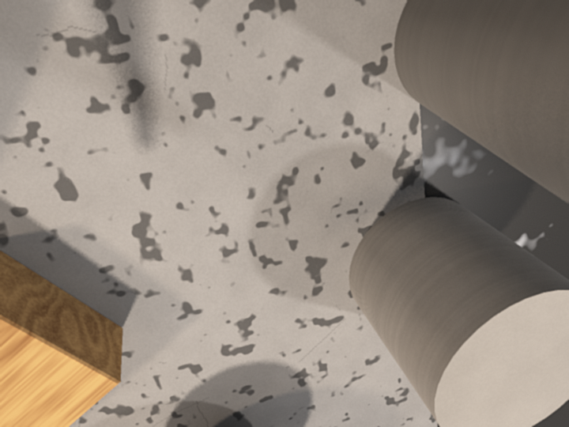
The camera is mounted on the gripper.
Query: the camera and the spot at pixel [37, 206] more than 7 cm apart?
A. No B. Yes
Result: B
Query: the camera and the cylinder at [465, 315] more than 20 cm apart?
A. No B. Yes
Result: A
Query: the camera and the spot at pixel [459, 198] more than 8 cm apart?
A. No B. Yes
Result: B
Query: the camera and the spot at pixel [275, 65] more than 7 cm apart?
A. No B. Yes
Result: B
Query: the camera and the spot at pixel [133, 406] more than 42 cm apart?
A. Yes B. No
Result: B
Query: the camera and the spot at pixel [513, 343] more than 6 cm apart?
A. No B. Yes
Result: B
